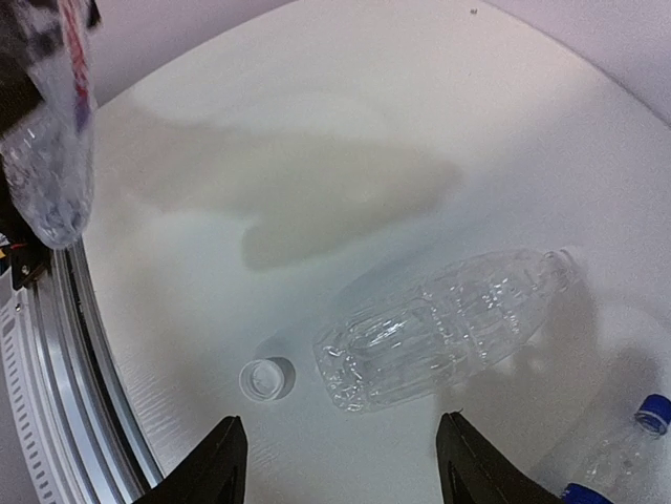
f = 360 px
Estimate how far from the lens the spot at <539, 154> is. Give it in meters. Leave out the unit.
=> 0.319
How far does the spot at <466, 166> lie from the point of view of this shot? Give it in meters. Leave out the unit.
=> 0.321
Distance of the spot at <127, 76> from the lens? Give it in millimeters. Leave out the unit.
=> 502
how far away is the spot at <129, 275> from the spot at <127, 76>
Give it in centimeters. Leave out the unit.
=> 41.6
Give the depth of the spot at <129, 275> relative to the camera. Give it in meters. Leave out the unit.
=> 0.311
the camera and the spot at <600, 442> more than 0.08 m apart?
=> Yes.
